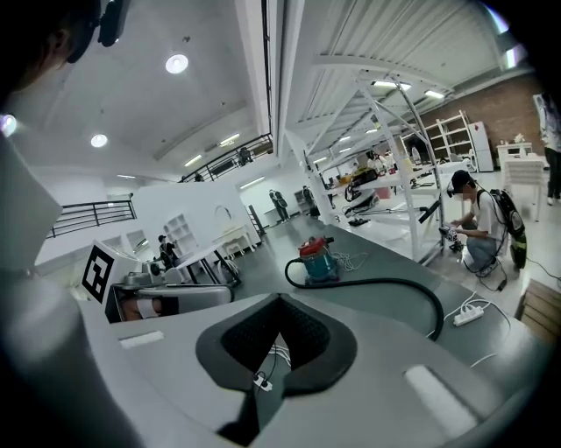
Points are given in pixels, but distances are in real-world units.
Distance, pixel (367, 185) to pixel (250, 199)? A rough figure will do. -> About 5.5m
Next: pixel (278, 118) or pixel (213, 213), which is closer to the camera? -> Pixel (278, 118)
What's the difference between how far pixel (250, 199) is and how far pixel (387, 216) is from the camera? A rough figure will do. -> About 4.9m
Would you say pixel (189, 129) is behind pixel (232, 227), depth-wise, from the camera's view? -> Yep
Give the depth of pixel (367, 185) relative to the camera. A rough figure will do. -> About 1.3m
